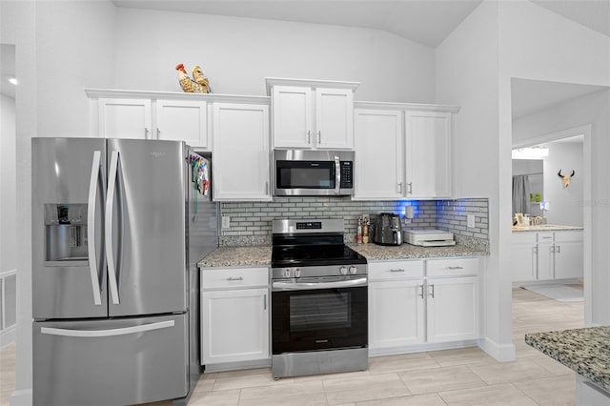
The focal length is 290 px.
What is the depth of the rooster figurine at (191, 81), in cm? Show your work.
Opposite edges: (178, 81), (208, 81)
True size ≈ 28.3 cm
Size in the image = 208 − 178 = 30 px
Depth = focal length × true size ÷ size in the image = 290 × 28.3 ÷ 30 = 273.6 cm
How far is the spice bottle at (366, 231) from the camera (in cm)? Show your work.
Opposite edges: (366, 219), (365, 243)
True size ≈ 26.5 cm
Size in the image = √((366 − 365)² + (243 − 219)²) = 24 px
Depth = focal length × true size ÷ size in the image = 290 × 26.5 ÷ 24 = 320.2 cm
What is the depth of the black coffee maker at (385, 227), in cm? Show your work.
Opposite edges: (387, 212), (387, 245)
True size ≈ 33.2 cm
Size in the image = 245 − 212 = 33 px
Depth = focal length × true size ÷ size in the image = 290 × 33.2 ÷ 33 = 291.8 cm
